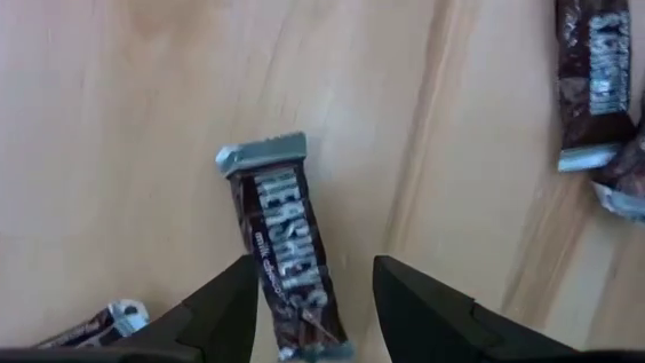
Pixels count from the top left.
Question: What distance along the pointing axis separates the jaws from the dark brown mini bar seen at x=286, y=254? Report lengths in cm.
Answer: 2.1 centimetres

